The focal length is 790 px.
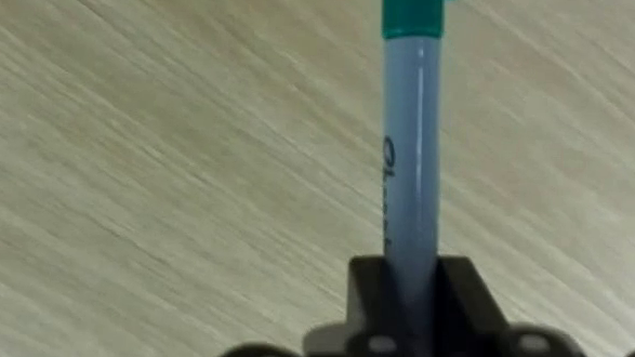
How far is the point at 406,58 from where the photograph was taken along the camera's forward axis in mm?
162

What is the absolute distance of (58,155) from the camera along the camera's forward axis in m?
0.312

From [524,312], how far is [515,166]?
71mm

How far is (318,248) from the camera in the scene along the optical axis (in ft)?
1.102

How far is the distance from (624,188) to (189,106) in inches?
7.06

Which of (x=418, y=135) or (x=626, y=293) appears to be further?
(x=626, y=293)

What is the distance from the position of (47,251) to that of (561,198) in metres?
0.216

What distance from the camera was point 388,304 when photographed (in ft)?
0.473

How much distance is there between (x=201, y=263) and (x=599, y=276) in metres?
0.172

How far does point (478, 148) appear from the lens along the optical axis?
1.056 feet

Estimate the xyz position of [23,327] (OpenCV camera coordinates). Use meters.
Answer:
(-0.131, 0.066, 0.343)

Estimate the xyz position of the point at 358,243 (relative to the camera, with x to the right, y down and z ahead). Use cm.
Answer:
(1.7, 2.8, 33.6)

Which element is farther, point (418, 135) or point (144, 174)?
point (144, 174)

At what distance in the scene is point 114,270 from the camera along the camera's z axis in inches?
13.17

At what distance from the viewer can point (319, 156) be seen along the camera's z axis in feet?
1.046

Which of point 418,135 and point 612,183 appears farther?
point 612,183

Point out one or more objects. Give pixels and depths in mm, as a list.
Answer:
- slim green-capped grey pen [412,82]: 162 mm

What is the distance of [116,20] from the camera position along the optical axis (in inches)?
11.55
